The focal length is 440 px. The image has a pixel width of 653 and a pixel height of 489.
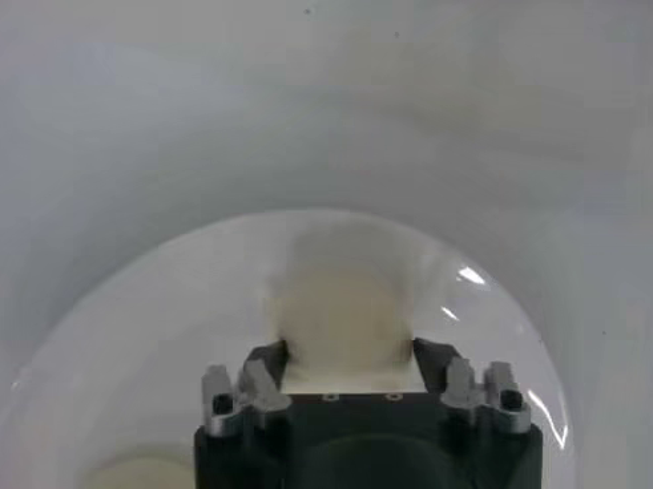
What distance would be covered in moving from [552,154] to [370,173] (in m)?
0.115

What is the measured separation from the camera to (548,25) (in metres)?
0.258

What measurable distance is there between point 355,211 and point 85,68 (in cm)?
15.2

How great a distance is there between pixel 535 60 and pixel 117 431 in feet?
1.012

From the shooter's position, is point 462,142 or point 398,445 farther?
point 462,142

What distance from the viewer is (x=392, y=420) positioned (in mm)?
148

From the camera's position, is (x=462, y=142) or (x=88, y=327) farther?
(x=462, y=142)

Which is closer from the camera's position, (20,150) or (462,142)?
(20,150)

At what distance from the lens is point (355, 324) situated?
8.97 inches

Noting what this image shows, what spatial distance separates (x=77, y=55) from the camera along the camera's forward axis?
0.704 feet

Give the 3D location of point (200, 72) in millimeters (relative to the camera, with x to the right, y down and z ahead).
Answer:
(-64, -88, 225)

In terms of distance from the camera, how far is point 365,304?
231 mm

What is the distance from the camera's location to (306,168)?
23.6 cm

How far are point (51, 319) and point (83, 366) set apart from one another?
0.095 feet

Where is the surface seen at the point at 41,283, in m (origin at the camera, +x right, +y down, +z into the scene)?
(-0.140, 0.019, 0.215)

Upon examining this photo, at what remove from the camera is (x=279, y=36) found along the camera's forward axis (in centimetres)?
23.1

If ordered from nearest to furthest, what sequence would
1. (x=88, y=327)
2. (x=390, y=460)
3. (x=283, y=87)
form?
(x=390, y=460) < (x=88, y=327) < (x=283, y=87)

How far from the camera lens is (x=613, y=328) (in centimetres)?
27.5

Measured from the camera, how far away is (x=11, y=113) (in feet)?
0.690

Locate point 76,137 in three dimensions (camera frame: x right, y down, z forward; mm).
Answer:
(-123, -52, 216)

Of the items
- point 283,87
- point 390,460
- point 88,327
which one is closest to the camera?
point 390,460

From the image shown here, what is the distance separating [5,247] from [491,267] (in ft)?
0.842

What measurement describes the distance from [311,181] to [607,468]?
26.6 centimetres
